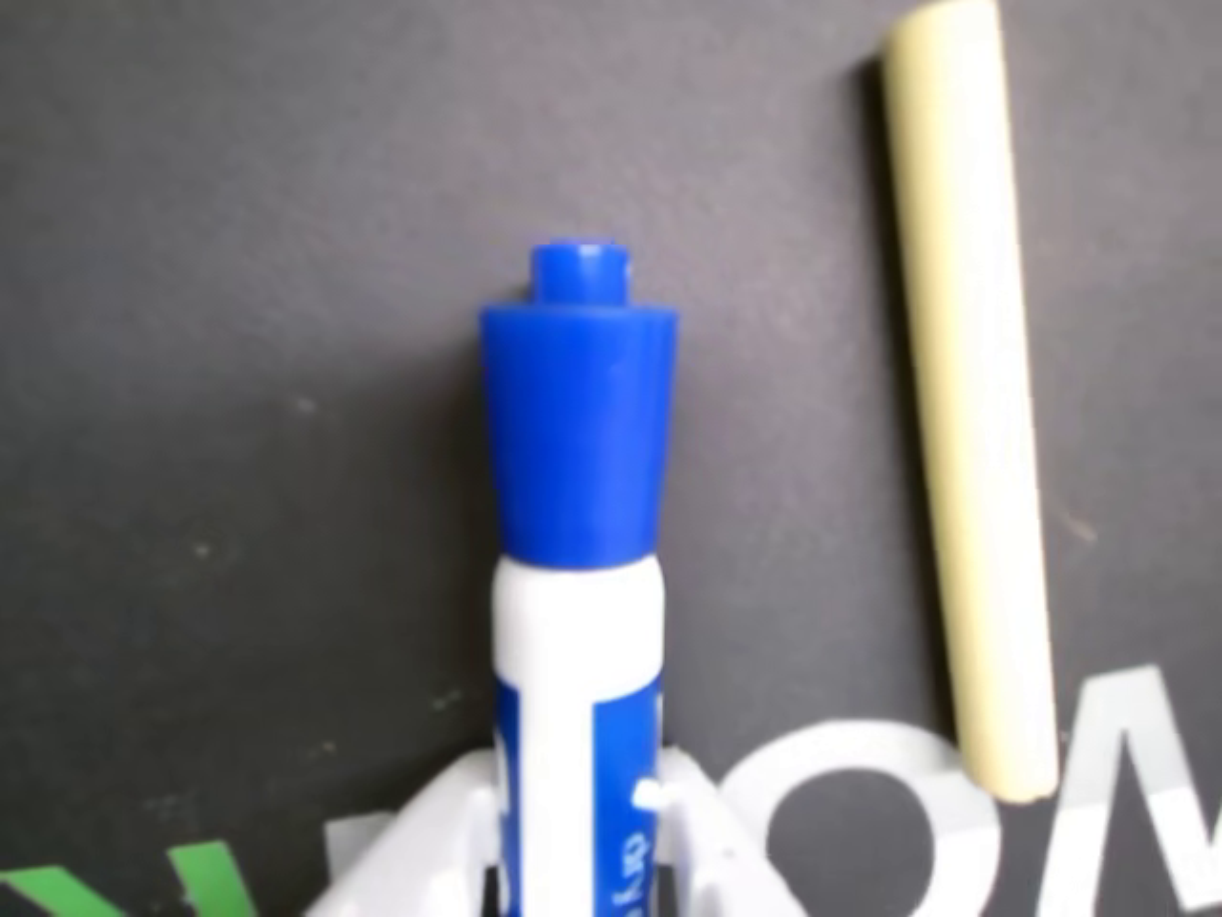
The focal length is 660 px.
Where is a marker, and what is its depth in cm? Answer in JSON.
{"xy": [579, 362], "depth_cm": 5.0}
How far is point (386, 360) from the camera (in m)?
0.069
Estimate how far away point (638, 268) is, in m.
0.067
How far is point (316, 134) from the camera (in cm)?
6.4
